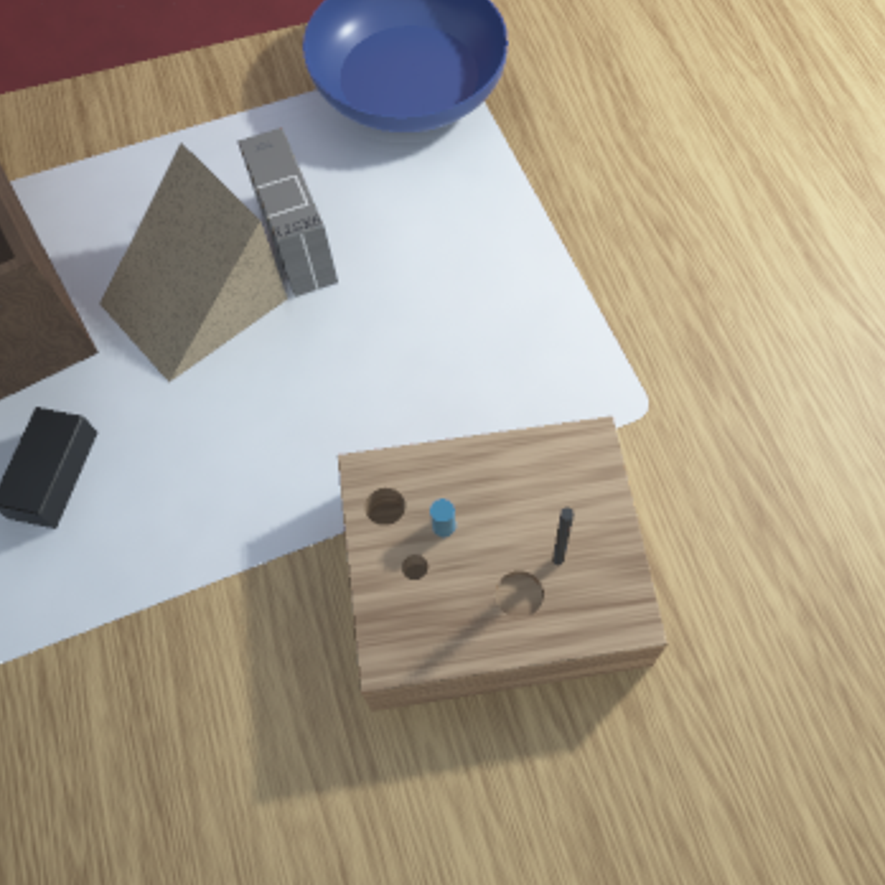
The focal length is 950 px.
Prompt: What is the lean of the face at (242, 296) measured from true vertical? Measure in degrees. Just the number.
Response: 0

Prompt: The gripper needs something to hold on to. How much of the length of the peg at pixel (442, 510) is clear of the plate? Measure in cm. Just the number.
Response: 1.9

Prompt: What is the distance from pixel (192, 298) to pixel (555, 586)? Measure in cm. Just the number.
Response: 23.3

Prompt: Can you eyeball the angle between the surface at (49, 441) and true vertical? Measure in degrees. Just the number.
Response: 90

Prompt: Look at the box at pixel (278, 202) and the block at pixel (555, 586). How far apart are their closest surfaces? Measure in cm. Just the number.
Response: 11.7

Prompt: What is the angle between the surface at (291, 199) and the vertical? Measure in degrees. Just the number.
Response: 90

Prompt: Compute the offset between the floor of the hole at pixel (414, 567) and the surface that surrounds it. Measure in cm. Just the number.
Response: 1.3

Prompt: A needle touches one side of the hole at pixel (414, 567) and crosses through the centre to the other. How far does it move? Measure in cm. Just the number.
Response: 1.1

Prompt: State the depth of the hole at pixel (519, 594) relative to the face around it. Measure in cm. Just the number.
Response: 0.6

